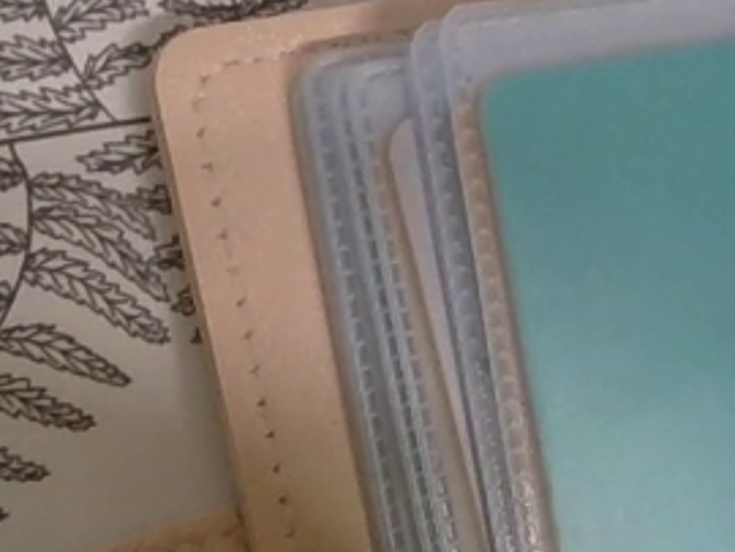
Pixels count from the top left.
Estimate depth: the card holder at [227, 311].

About 4 in

How far from the surface at [600, 365] is the surface at [347, 180]?

About 1 in

Compute the depth of the surface at [600, 365] in camera coordinates.

About 4 in

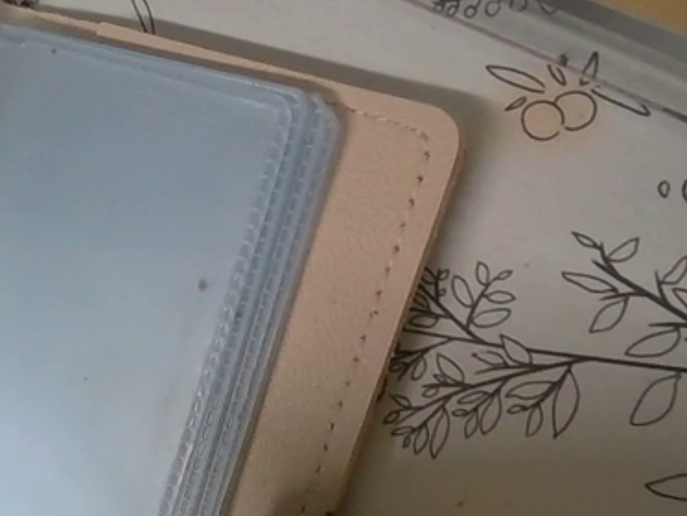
Estimate depth: the surface at [170, 485].

About 4 in

Compute the depth of the card holder at [378, 233] in camera coordinates.

About 4 in

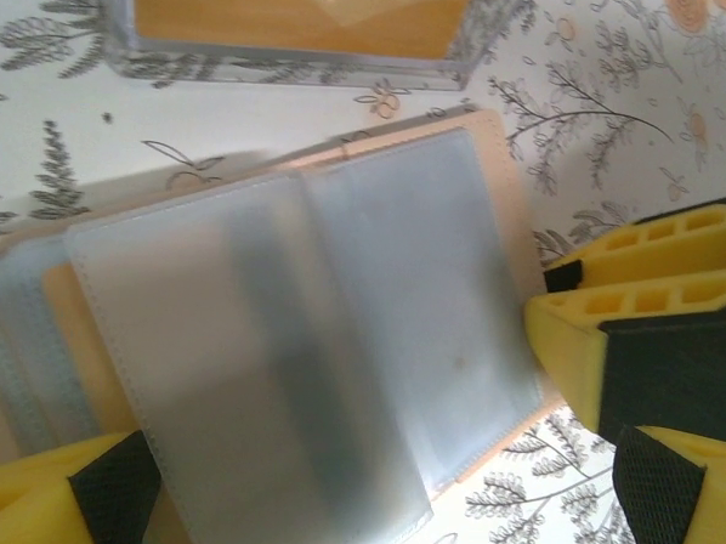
Estimate depth: the surface at [522, 309].

About 6 in

Compute the depth of the surface at [270, 122] in camera coordinates.

About 5 in

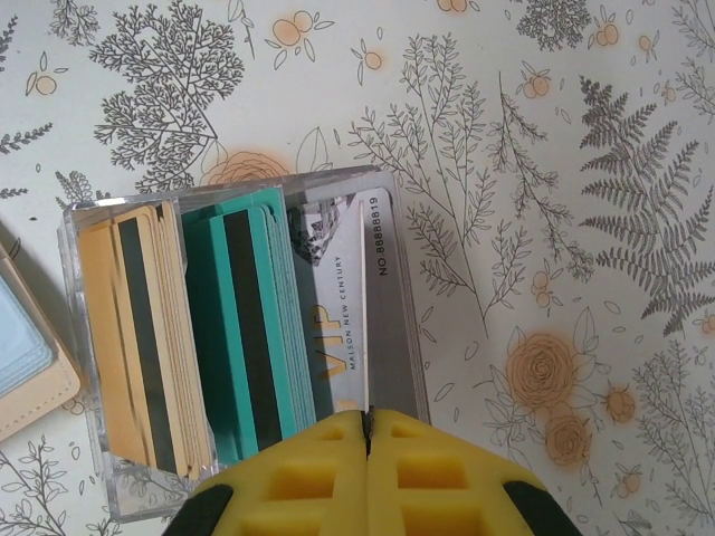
Estimate depth: the surface at [266, 283].

About 5 in

Compute the depth of the white card at [335, 290] in camera coordinates.

About 6 in

